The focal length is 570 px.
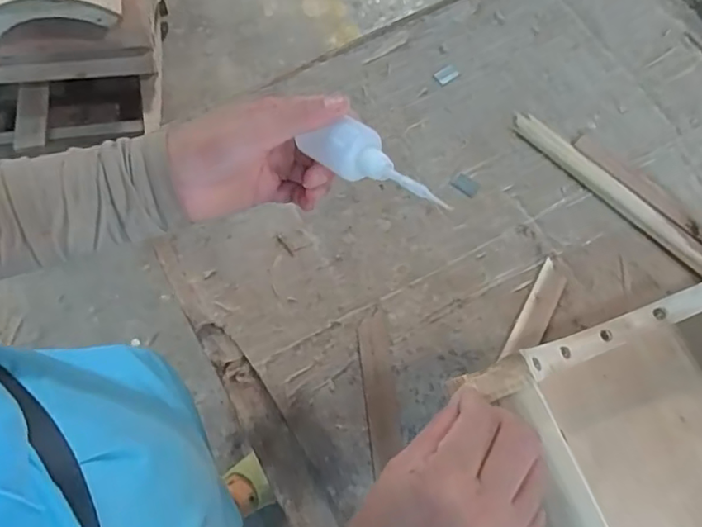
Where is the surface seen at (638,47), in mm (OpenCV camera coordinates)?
(290, -218, 576)

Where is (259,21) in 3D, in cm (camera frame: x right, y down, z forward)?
(-26.6, -70.3, 166.1)

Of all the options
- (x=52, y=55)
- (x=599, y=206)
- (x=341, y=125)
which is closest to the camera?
(x=341, y=125)

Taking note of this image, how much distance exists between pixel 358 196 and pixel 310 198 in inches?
5.59

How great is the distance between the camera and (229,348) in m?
0.467

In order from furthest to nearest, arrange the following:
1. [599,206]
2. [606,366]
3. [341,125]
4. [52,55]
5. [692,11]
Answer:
[52,55] → [692,11] → [599,206] → [606,366] → [341,125]

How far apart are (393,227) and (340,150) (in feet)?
0.582

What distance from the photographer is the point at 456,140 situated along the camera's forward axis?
0.540m

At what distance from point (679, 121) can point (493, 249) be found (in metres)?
0.232

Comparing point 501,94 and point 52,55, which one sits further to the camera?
point 52,55

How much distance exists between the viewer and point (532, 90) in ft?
1.824

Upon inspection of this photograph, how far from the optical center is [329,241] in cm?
50.1

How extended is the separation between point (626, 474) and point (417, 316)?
0.194 metres

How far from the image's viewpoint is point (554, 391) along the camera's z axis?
0.427 meters

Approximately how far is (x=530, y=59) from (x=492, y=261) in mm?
221

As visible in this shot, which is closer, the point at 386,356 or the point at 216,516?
the point at 216,516

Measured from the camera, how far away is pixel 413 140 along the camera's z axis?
0.542m

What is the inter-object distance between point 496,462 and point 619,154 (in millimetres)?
382

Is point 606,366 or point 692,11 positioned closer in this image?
point 606,366

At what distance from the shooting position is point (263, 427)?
1.500 feet

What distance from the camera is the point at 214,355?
1.522 ft

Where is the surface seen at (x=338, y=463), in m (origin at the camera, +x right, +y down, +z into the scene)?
(-0.010, 0.154, 0.438)

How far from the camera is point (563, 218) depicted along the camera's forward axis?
1.691 feet
